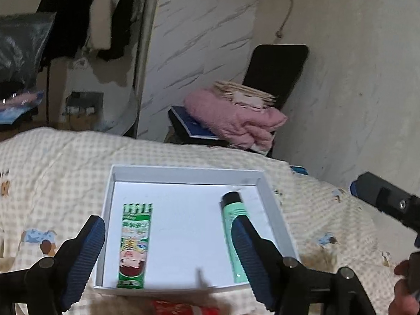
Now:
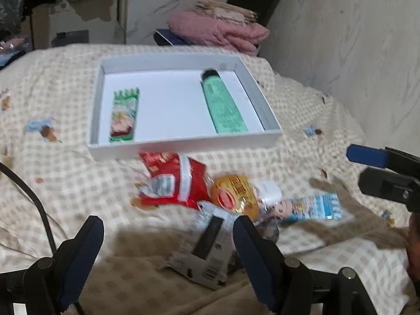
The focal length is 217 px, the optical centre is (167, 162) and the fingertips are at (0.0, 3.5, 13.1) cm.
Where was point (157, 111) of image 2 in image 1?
[171, 239]
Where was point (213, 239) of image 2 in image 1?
out of view
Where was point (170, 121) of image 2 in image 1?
[184, 254]
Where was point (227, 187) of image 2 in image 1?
out of view
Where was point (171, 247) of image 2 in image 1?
out of view
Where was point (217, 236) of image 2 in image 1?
out of view
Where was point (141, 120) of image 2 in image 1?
[153, 249]
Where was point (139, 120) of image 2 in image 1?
[150, 250]
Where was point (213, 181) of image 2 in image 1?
out of view
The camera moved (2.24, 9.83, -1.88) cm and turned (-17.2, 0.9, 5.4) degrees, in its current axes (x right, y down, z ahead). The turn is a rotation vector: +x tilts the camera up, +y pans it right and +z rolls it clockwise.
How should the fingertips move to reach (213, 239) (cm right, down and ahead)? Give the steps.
Match in image 1: out of view, so can't triangulate
Estimated depth ≈ 18.6 cm
Right of the camera ≈ 4.2 cm
Down from the camera ≈ 7.0 cm
Offset = (right, down, depth) − fingertips = (4.2, 7.0, 18.6) − (0.0, 3.5, 13.1) = (4.2, 3.5, 5.5) cm
Would closing now pinch that exact spot? no
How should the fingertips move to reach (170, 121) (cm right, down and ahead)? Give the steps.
Match in image 1: (184, 254)
Lens distortion: too large to triangulate
Estimated depth ≈ 32.0 cm
Right of the camera ≈ 0.4 cm
Down from the camera ≈ -6.2 cm
Offset = (right, down, depth) − fingertips = (0.4, -6.2, 32.0) − (0.0, 3.5, 13.1) = (0.4, -9.7, 18.9) cm
Would closing now pinch that exact spot? no
